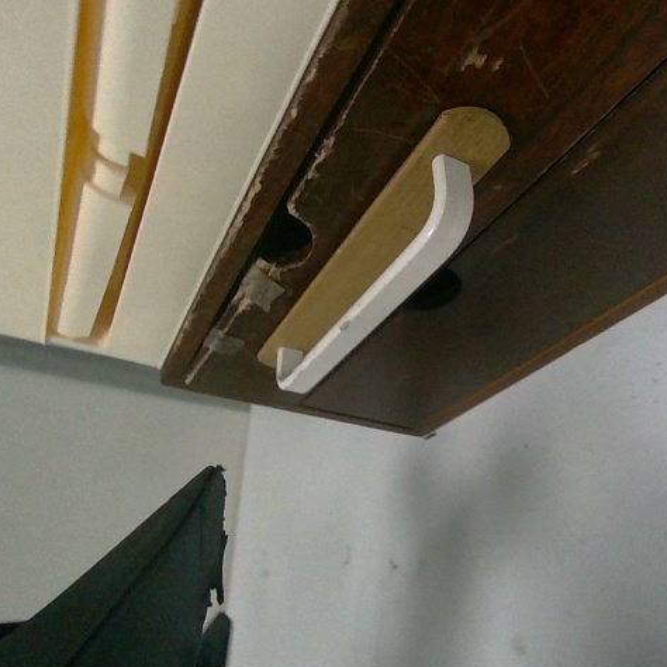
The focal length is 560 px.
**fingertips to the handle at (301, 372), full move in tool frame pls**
left by 51 mm, down by 88 mm and forward by 168 mm

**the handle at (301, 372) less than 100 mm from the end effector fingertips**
no

